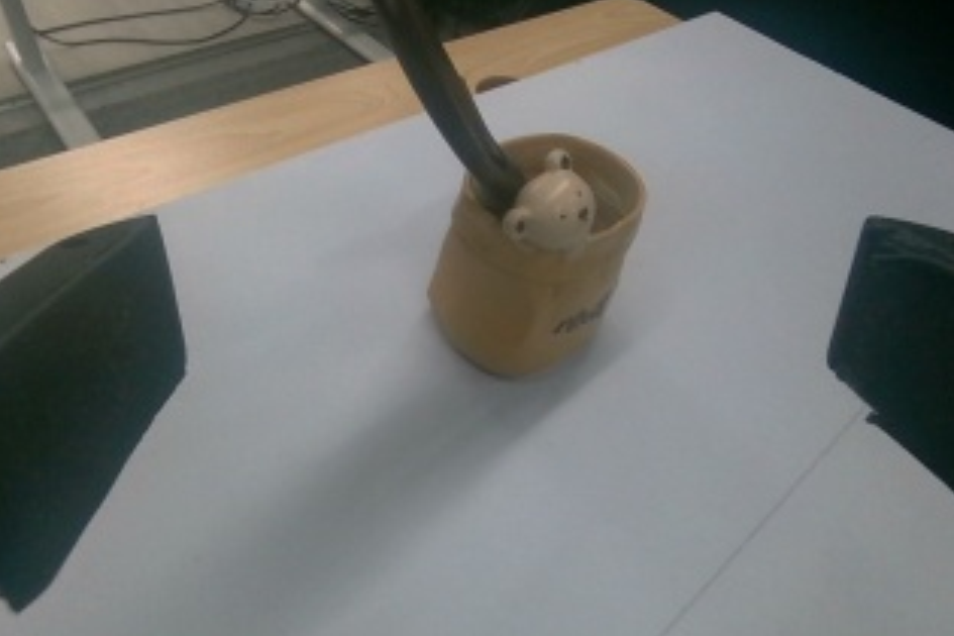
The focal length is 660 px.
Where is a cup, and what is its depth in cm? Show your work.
Pixel: (519, 295)
Edges: (453, 224), (612, 284)
Size in pixels = sqrt((612 - 453)^2 + (284 - 224)^2) = 170 px
Physical size ≈ 6.9 cm
Depth = focal length * physical size / size in pixels = 660 * 6.9 / 170 = 26.8 cm
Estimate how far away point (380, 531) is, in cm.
23.8
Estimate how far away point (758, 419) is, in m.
0.29
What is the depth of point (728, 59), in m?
0.54
